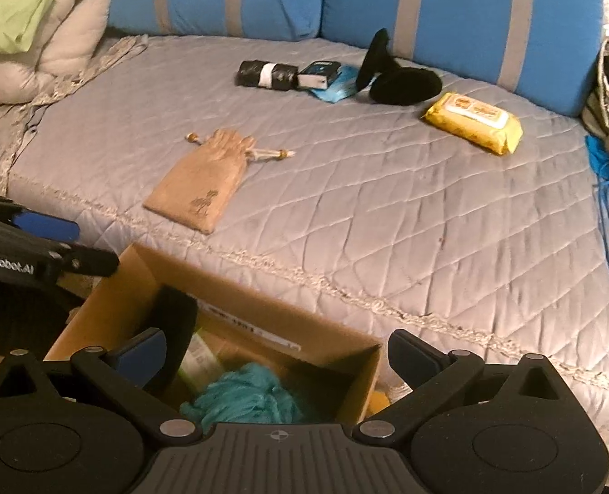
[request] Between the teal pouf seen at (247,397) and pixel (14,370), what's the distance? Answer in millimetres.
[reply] Somewhere around 245 millimetres.
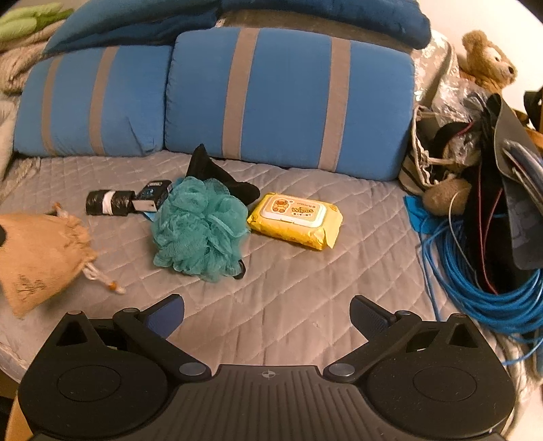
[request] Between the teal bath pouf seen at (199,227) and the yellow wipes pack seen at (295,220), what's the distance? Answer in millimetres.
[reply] Somewhere around 146 millimetres.
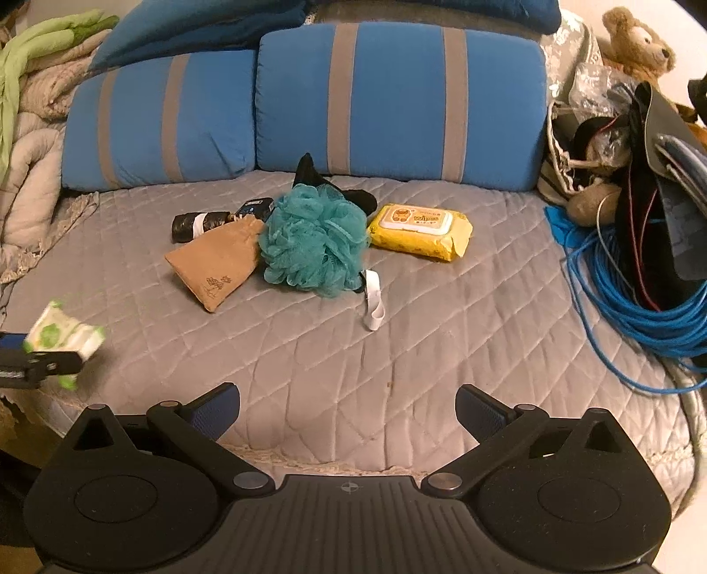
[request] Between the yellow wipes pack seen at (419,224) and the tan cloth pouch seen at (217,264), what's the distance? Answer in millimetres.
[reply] Somewhere around 261 millimetres.
